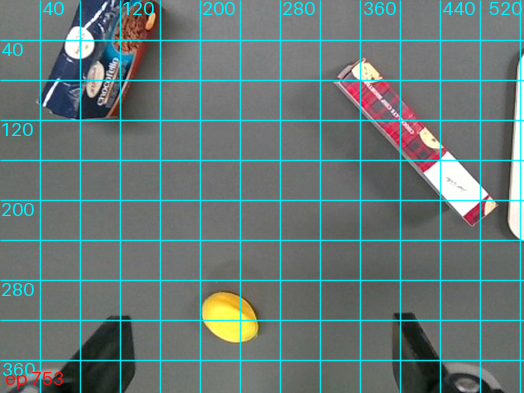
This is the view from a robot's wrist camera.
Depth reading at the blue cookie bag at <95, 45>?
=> Approx. 47.2 cm
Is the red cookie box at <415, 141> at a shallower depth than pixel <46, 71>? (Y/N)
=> Y
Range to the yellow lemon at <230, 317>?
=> Approx. 61.6 cm
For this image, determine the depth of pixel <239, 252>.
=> Approx. 62.8 cm
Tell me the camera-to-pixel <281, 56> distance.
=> Approx. 56.3 cm
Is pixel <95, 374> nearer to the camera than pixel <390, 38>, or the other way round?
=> Pixel <95, 374>
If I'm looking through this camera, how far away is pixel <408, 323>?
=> Approx. 13.3 cm
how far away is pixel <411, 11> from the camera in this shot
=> Approx. 54.0 cm
